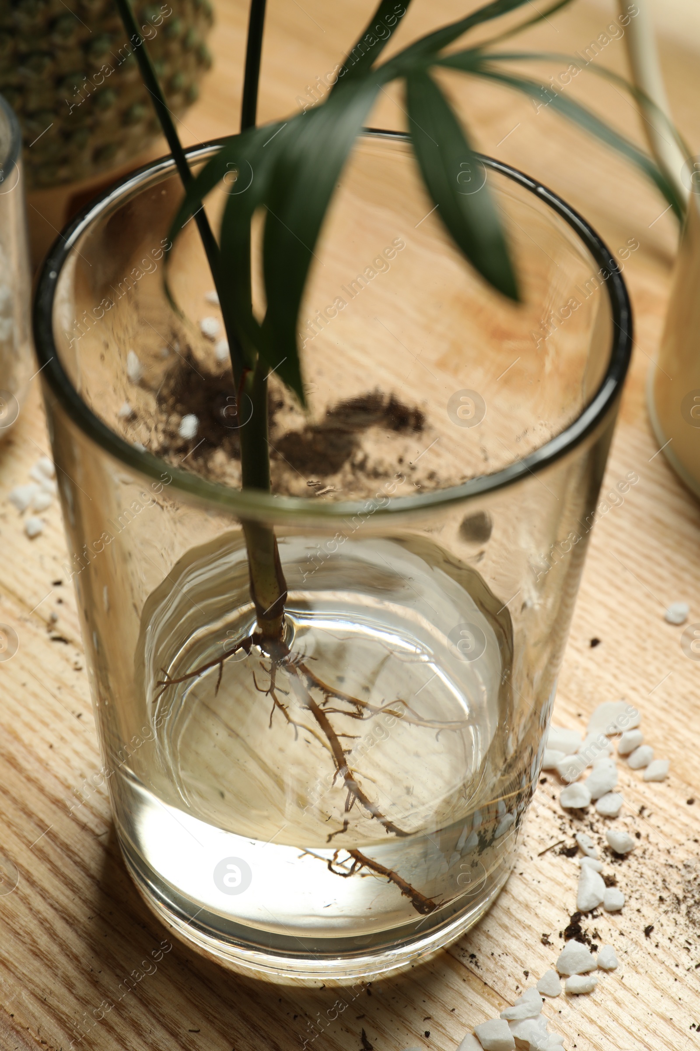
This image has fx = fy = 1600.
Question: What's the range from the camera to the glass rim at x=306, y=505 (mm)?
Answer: 201 mm

